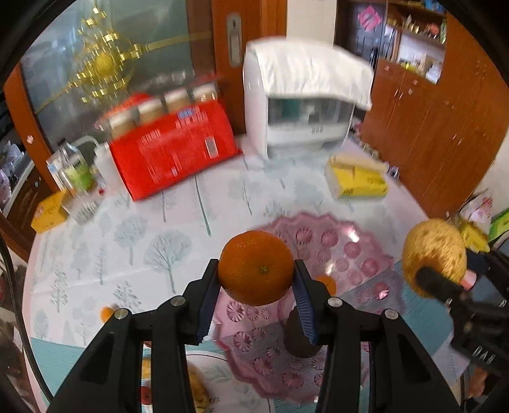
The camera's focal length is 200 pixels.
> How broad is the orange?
1.6 inches
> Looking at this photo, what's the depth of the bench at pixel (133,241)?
13.6 inches
